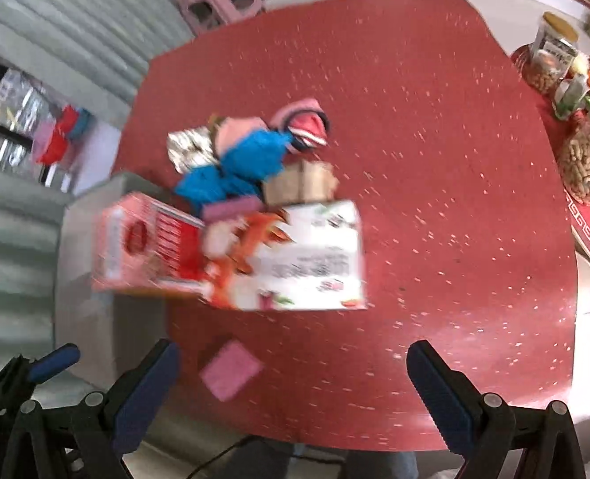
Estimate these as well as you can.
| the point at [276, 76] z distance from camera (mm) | 371 |
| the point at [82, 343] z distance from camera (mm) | 269 |
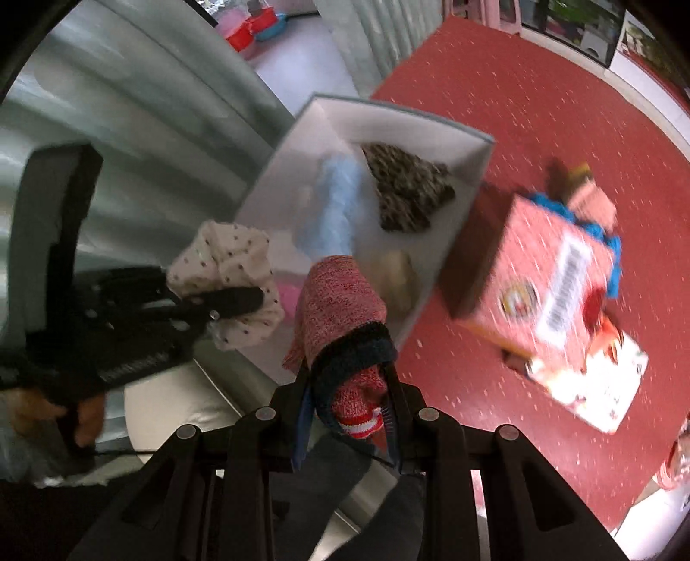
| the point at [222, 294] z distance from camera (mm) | 137 |
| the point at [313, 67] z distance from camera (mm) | 1083 |
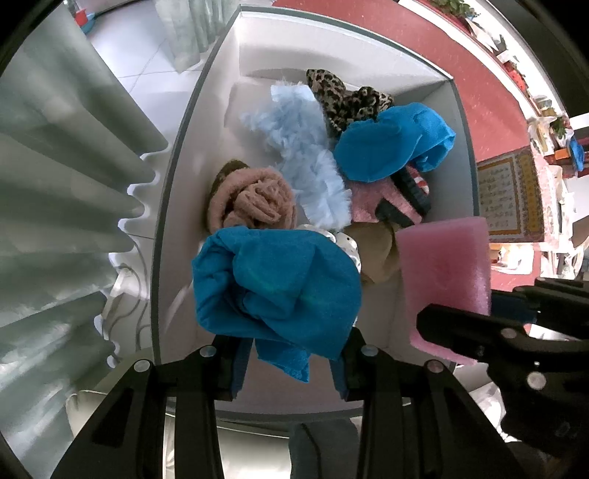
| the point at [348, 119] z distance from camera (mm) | 175 |
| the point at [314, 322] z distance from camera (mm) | 72 |
